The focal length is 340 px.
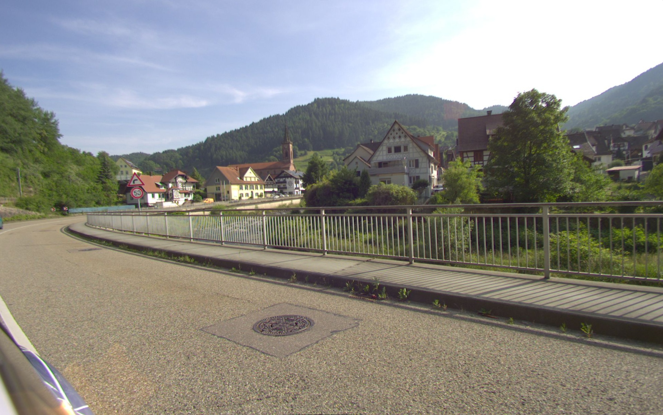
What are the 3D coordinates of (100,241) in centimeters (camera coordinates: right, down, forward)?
(-1072, 163, 1633)

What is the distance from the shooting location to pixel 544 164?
3039 centimetres

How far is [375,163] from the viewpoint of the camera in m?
59.3

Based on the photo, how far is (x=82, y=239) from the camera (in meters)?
18.1

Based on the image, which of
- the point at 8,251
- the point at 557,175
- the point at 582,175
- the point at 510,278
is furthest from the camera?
the point at 582,175

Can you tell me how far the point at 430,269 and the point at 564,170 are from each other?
54.2 ft

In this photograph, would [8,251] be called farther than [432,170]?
No

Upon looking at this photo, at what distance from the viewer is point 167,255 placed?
1073cm

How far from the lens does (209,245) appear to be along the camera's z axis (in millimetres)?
11087

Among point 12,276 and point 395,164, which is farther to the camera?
point 395,164

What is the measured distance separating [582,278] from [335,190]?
37705mm

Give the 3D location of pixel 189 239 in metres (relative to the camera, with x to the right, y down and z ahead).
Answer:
(-5.31, 1.23, 13.36)

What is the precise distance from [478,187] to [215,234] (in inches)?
1504

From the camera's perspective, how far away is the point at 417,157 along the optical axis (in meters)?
56.7

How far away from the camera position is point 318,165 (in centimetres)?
7070

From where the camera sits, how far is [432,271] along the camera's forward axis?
26178 millimetres

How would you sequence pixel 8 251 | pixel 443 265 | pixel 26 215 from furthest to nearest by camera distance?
pixel 26 215 > pixel 443 265 > pixel 8 251

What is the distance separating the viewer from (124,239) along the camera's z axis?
578 inches

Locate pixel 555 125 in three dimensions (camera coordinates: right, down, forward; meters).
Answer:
(22.71, -7.76, 34.09)

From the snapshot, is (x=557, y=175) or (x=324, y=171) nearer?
(x=557, y=175)

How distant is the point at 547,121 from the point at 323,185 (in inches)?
1307

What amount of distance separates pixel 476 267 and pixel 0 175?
9114 cm

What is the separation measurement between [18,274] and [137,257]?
2.95 metres
